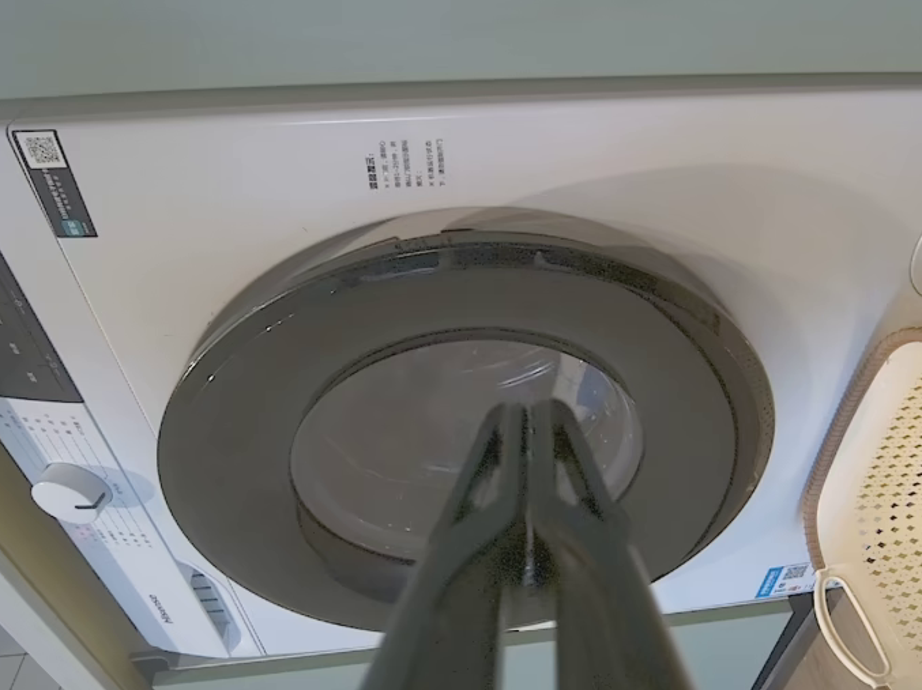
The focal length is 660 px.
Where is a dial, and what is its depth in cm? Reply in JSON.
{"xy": [68, 490], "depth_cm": 48.2}
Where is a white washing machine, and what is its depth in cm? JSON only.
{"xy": [244, 283], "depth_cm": 39.9}
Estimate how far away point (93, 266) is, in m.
0.374
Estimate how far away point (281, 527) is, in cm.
53.1
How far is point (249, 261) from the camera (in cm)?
39.0
